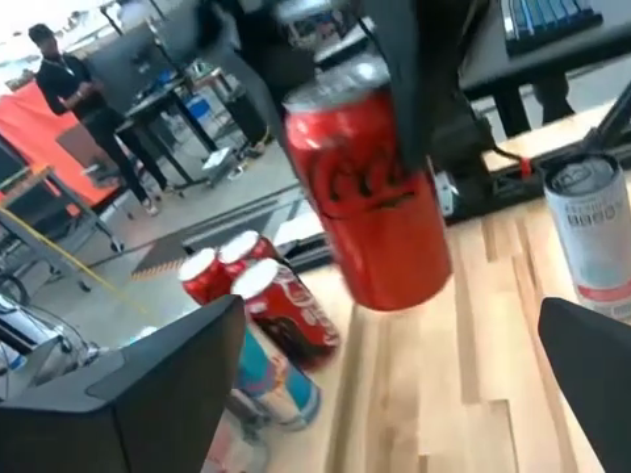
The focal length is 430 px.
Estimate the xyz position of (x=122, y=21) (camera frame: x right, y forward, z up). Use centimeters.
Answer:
(-209.0, 484.7, 235.0)

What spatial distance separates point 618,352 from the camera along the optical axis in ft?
0.24

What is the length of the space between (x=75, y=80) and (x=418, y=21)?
4320 millimetres

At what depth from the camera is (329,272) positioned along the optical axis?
676 millimetres

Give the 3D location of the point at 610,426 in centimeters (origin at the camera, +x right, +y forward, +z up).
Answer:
(5.7, 7.6, -3.7)

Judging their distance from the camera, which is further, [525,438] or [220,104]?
[220,104]

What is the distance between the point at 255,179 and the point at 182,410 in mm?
3847

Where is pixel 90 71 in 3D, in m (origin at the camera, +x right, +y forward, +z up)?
(-1.907, 3.798, 1.404)

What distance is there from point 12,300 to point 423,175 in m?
3.59

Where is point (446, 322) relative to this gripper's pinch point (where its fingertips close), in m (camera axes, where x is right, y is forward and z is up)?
(0.131, 0.370, -0.079)

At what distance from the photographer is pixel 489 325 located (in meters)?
0.44

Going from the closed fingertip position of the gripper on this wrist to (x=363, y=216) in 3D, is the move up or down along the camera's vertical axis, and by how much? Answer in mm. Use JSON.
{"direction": "up", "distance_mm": 30}

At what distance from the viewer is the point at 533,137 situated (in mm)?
648

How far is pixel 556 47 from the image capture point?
0.70m

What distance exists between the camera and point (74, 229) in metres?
4.58

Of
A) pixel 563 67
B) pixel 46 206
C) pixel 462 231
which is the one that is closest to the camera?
pixel 462 231

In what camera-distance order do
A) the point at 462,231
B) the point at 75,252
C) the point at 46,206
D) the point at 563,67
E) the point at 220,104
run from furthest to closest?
1. the point at 220,104
2. the point at 75,252
3. the point at 46,206
4. the point at 563,67
5. the point at 462,231

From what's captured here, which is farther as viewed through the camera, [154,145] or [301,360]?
[154,145]

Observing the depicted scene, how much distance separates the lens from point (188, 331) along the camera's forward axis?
84mm

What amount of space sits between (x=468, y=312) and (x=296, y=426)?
0.736 feet

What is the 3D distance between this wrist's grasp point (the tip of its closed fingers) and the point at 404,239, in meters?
0.10

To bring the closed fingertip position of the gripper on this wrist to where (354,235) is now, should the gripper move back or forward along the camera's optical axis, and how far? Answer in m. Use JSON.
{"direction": "forward", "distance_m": 0.100}

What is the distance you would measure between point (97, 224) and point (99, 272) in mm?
550

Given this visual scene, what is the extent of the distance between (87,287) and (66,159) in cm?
152.1

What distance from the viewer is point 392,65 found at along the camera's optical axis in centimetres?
17.0

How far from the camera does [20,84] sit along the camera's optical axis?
16.592 feet

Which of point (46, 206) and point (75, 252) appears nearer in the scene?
point (46, 206)
